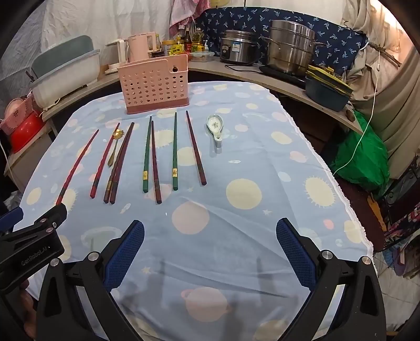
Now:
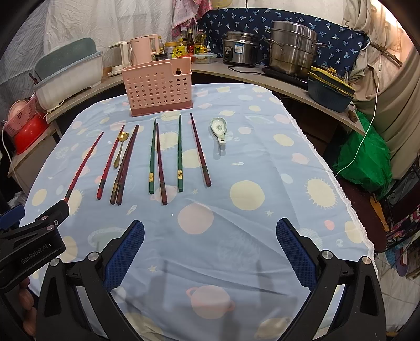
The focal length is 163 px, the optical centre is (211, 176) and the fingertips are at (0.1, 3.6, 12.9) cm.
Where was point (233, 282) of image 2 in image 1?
[230, 284]
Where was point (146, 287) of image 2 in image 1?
[139, 289]
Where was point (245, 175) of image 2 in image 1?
[242, 173]
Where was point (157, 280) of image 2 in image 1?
[153, 281]
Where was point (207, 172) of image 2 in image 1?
[202, 171]
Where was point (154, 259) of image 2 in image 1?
[148, 260]
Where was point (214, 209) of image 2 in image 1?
[210, 208]
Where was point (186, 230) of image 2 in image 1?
[180, 230]
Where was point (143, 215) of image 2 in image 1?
[137, 214]
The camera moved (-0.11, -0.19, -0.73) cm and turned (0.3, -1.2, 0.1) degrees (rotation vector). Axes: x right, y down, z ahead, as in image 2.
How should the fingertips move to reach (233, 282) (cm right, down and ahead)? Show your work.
Same point in image 1: (230, 284)
Lens distortion: too large to triangulate
Depth: about 15.3 cm
Right of the camera: about 2.5 cm
Down from the camera: about 11.8 cm
From the fingertips = (right, down, depth) - fingertips = (2.5, 11.8, 15.3) - (0.1, 3.6, 12.9) = (2.4, 8.2, 2.4) cm
Is that point where the fingertips would close? no
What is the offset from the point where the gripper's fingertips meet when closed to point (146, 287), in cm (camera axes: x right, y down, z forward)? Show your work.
Same point in image 1: (139, 289)
Lens distortion: too large to triangulate
Depth: about 14.5 cm
Right of the camera: about -7.4 cm
Down from the camera: about 12.8 cm
From the fingertips = (right, down, depth) - fingertips = (-7.4, 12.8, 14.5) - (0.1, 3.6, 12.9) = (-7.5, 9.2, 1.6) cm
Is that point where the fingertips would close? no
